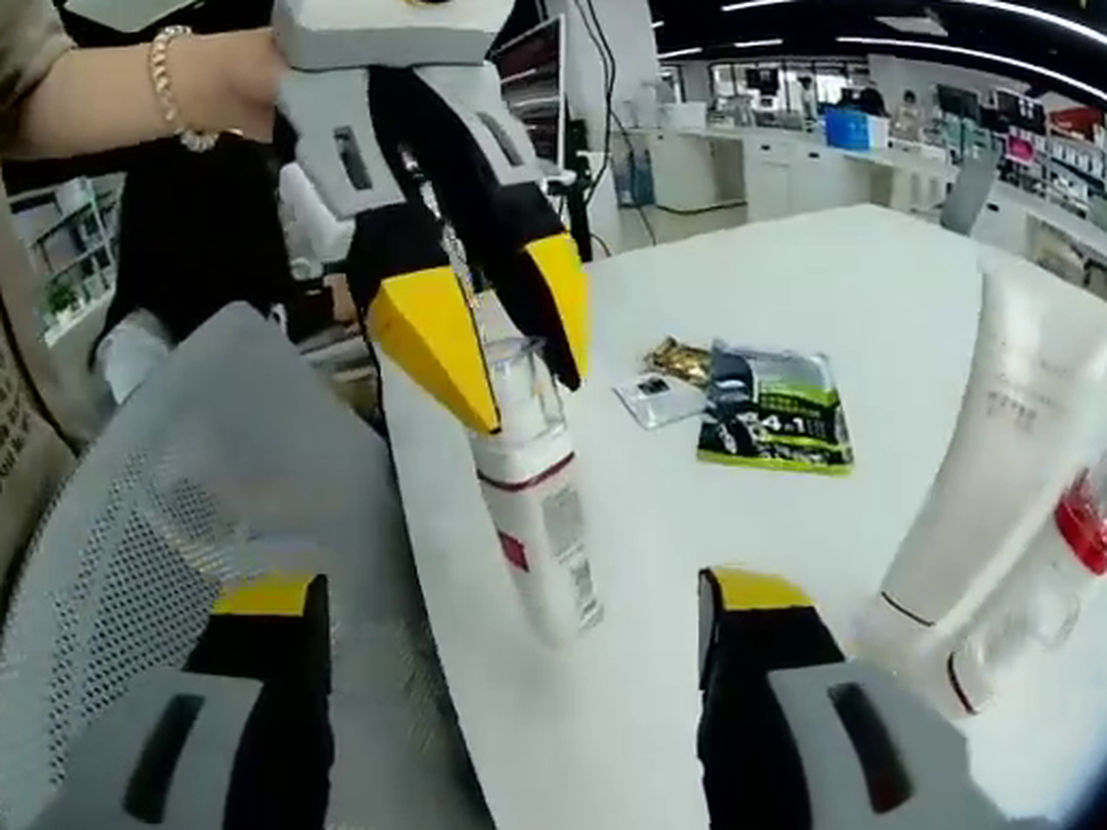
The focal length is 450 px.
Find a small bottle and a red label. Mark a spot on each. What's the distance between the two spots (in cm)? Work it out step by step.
Small bottle: pixel (525, 463), depth ≈ 13.6 cm
Red label: pixel (514, 553), depth ≈ 15.2 cm
Gap in the image plane ≈ 3.7 cm
Depth gap = 15.2 − 13.6 = 1.6 cm
Straight-line distance = √(gap in the image plane² + depth gap²) = √(3.7² + 1.6²) = 4.0 cm
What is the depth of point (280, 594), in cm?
8.7
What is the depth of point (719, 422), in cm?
31.0
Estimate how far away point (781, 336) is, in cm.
39.3
